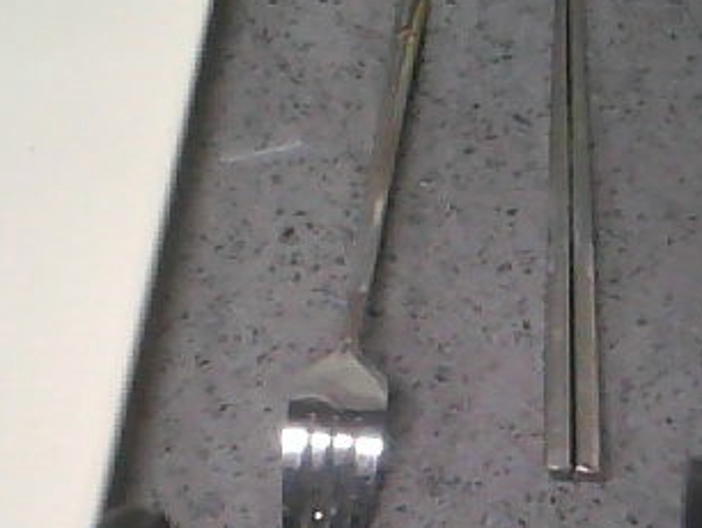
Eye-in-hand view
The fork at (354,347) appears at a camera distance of 0.292 meters.
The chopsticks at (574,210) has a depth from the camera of 0.311 meters.
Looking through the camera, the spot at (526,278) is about 0.303 meters away.
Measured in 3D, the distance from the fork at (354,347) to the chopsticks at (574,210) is 0.074 meters.
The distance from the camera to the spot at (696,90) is 0.334 meters.
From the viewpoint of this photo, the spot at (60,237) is 0.316 meters away.
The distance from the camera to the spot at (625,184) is 0.317 meters.
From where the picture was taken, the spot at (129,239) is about 0.314 meters away.
